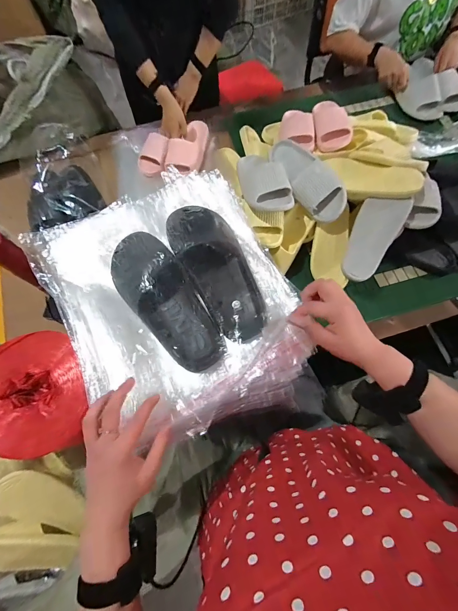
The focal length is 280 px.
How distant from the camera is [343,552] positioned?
21.3 cm

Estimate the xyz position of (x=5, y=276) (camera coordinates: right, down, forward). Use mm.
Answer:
(-716, -92, 899)

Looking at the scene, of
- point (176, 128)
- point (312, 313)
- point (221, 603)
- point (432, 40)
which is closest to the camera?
point (221, 603)

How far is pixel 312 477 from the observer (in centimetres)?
30.9

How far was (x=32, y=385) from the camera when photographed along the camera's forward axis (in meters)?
0.643

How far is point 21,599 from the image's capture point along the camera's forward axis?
2.252 feet

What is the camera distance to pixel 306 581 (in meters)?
0.202

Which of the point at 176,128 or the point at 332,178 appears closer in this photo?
the point at 332,178

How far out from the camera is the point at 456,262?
2.844 feet

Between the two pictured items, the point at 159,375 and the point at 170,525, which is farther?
the point at 170,525

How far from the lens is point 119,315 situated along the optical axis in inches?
18.87

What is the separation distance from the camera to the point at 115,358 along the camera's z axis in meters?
0.458

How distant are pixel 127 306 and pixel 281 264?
44.4 cm

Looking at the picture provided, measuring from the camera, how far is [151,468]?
352mm

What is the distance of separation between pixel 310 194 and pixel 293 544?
28.20 inches

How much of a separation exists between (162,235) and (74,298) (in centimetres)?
20.0

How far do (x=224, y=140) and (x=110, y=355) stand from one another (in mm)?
937

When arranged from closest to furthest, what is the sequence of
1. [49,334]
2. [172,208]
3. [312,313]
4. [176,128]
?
[312,313] < [172,208] < [49,334] < [176,128]

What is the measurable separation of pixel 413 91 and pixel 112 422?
1.513 m

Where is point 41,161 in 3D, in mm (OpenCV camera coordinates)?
(-616, -473, 921)

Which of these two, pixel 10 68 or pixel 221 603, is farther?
pixel 10 68

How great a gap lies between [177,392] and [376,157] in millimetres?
780

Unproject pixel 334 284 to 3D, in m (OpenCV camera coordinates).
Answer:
(0.153, -0.031, 0.409)
